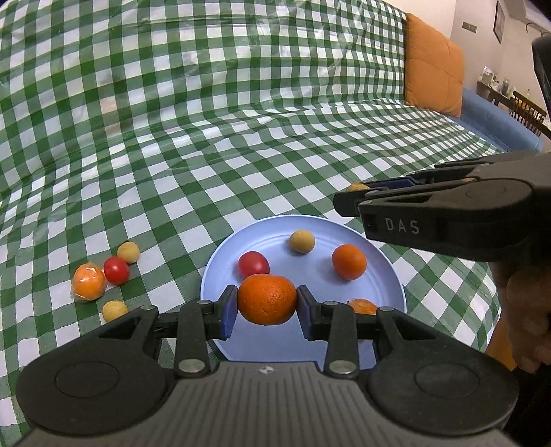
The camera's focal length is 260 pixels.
**Question:** Can you estimate how wide the small yellow fruit actually is? No need to be exact.
**Answer:** About 3cm

**Question:** Of the orange and the small yellow fruit, which one is farther from the camera?
**Answer:** The small yellow fruit

**Question:** Next: the green checked cloth or the red tomato, which is closer to the camera?
**Answer:** The red tomato

**Question:** What's the depth to the pale blue plate? No need to be exact.
**Answer:** About 26cm

**Question:** Work out how far the pale blue plate near x=220, y=254 is from the small yellow fruit near x=302, y=241. No need to be exact.
**Answer:** About 9cm

